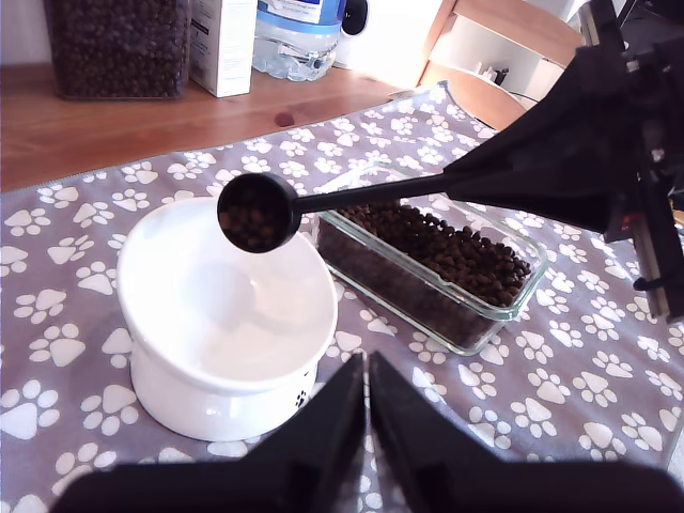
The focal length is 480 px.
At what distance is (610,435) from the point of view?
13.91 inches

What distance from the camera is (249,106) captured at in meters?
0.627

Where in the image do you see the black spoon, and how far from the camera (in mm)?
(258, 211), 269 mm

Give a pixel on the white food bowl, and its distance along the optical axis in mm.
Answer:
[215, 397], 259 mm

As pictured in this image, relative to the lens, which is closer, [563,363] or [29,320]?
[29,320]

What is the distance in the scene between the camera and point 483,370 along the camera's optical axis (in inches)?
14.65

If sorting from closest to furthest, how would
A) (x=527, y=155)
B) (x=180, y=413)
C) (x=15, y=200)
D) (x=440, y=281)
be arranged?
(x=527, y=155) < (x=180, y=413) < (x=440, y=281) < (x=15, y=200)

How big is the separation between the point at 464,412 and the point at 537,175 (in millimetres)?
181

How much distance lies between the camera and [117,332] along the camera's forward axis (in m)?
0.320

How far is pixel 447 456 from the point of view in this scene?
3.12 inches

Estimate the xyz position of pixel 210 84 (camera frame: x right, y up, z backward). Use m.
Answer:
(-0.178, 0.227, -0.622)

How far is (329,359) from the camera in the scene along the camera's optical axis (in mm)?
345

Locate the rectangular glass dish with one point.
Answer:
[460,341]

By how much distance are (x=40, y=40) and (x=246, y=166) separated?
0.299 metres

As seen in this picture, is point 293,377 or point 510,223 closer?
point 293,377

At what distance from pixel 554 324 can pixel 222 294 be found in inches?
11.54

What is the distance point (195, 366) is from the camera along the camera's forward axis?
0.242m

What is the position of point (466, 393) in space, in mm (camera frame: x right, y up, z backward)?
(85, -95, -350)

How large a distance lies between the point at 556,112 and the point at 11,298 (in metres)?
0.346

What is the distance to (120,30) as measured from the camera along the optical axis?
1.673 feet
